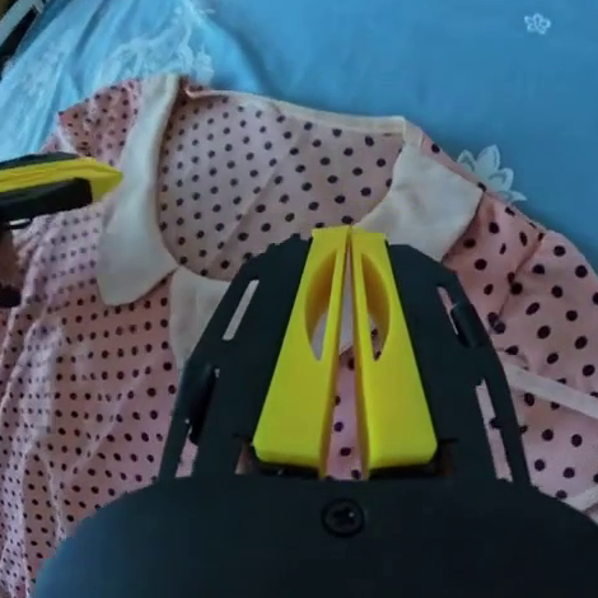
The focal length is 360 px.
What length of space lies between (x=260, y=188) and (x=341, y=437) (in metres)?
0.17

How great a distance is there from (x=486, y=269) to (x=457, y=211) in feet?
0.12

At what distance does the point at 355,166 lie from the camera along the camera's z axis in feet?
0.70

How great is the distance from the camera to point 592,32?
156 millimetres

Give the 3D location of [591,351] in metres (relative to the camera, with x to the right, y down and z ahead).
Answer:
(0.142, 0.032, 0.139)

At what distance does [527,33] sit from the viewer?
0.18 metres

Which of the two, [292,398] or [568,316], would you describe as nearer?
[292,398]

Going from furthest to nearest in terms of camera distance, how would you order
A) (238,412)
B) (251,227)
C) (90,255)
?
(90,255) → (251,227) → (238,412)

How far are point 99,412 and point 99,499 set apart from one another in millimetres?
72

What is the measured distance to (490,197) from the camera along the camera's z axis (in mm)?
171

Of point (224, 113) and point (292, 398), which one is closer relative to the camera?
point (292, 398)

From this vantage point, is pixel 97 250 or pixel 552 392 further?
pixel 97 250

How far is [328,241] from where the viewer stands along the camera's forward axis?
109mm

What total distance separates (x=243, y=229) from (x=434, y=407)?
197 millimetres

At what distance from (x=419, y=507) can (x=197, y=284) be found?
0.21 m

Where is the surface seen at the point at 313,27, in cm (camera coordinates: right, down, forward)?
(0.6, -23.3, 25.2)

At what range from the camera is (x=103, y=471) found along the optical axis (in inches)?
9.79

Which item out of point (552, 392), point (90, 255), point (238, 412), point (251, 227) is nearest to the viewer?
point (238, 412)

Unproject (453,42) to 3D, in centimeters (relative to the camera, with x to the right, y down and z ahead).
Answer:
(11.1, -18.7, 20.1)

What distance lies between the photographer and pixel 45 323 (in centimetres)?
30.5

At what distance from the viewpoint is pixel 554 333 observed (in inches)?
5.91

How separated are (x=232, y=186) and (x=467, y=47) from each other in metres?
0.20

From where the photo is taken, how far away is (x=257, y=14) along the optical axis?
28.1 centimetres
